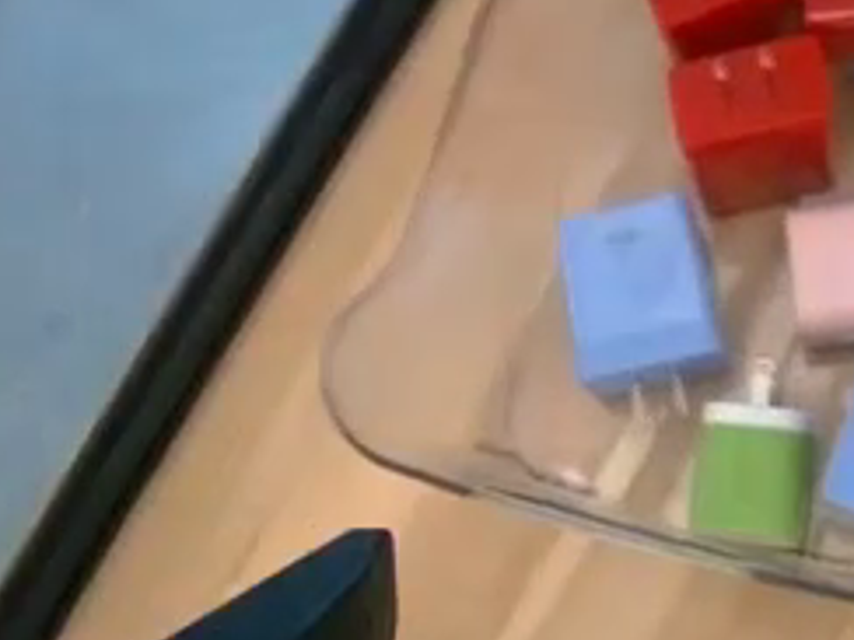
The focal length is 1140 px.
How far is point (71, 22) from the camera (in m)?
1.601
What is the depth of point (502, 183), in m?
0.411
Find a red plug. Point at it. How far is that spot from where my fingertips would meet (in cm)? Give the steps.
Where the fingertips would meet: at (654, 583), depth ≈ 11.0 cm
Red plug: at (754, 96), depth ≈ 32.9 cm
Ahead = object depth − fingertip depth = 32.9 − 11.0 = 21.9 cm
Right of the fingertips ≈ 4.9 cm
Down from the fingertips ≈ -10.3 cm
Distance = √(ahead² + right² + down²) = √(21.9² + 4.9² + (-10.3)²) = 24.7 cm
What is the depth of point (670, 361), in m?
0.348
